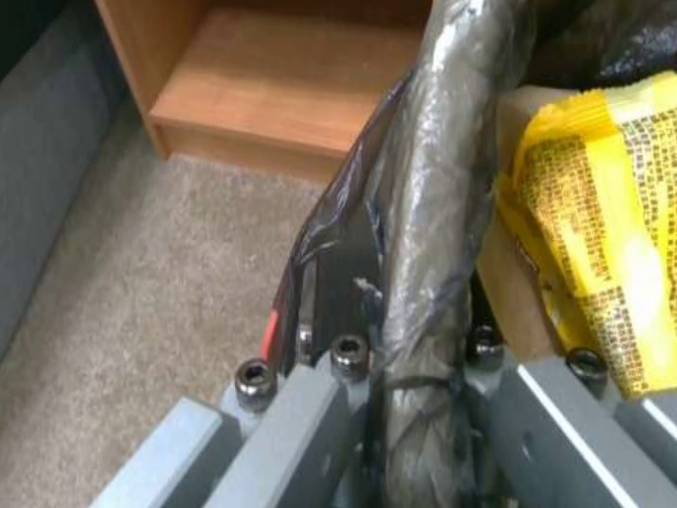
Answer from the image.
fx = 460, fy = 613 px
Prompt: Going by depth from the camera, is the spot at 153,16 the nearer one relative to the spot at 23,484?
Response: No

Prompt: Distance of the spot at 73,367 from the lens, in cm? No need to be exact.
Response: 53 centimeters

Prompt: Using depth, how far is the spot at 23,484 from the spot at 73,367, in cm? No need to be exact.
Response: 10 centimeters

